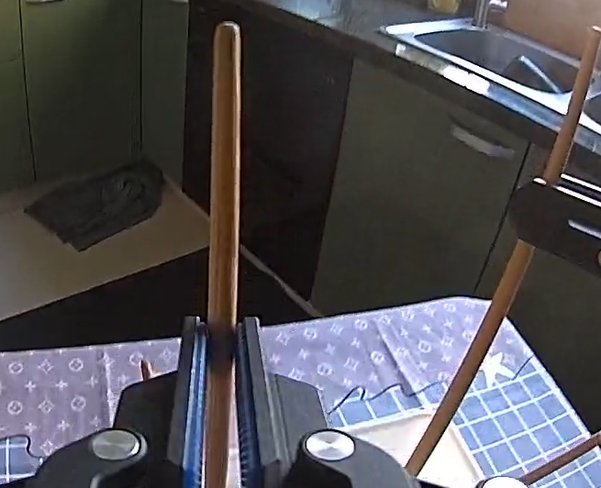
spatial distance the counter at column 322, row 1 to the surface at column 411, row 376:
104.0 cm
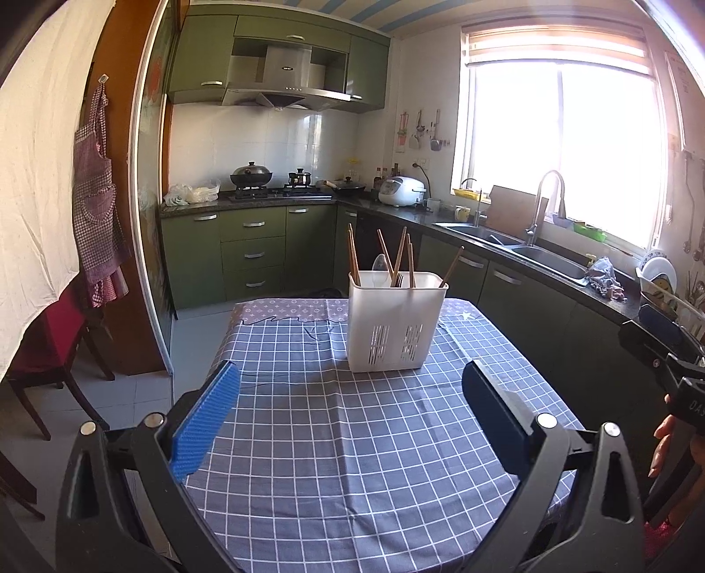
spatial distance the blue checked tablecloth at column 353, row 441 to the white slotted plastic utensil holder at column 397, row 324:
18.2 cm
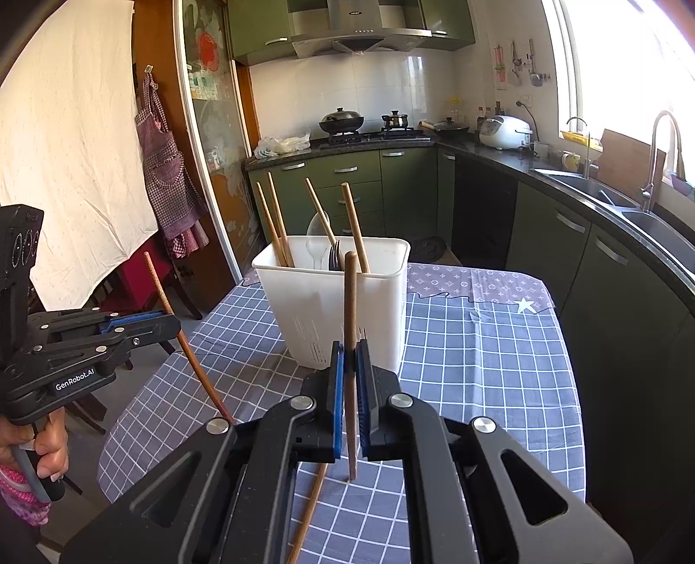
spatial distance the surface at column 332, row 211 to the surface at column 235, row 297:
143.8 cm
